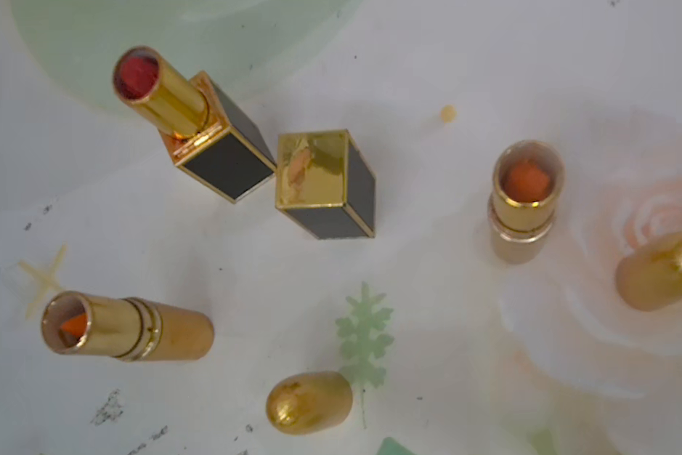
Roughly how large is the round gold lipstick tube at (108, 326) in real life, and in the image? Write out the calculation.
Real span ≈ 5.7 cm
Edges: (42, 320), (214, 338)
Span in pixels = √((214 - 42)² + (338 - 320)²) = 173 px
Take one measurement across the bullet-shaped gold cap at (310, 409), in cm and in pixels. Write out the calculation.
Real span ≈ 1.7 cm
Edges: (303, 374), (315, 431)
Span in pixels = √((315 - 303)² + (431 - 374)²) = 58 px
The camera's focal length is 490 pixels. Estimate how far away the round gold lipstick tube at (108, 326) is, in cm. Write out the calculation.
Distance = focal length · real span / span in pixels = 490 · 5.7 / 173 = 16.1 cm
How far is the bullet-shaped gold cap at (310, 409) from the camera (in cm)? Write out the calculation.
Distance = focal length · real span / span in pixels = 490 · 1.7 / 58 = 14.4 cm
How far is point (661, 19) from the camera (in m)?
0.17
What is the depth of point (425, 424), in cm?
17.3
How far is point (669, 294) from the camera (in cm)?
14.3
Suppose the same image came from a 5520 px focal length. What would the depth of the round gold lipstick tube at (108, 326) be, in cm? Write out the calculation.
Distance = focal length · real span / span in pixels = 5520 · 5.7 / 173 = 181.9 cm
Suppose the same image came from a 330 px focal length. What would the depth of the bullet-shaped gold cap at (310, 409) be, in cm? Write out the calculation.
Distance = focal length · real span / span in pixels = 330 · 1.7 / 58 = 9.7 cm
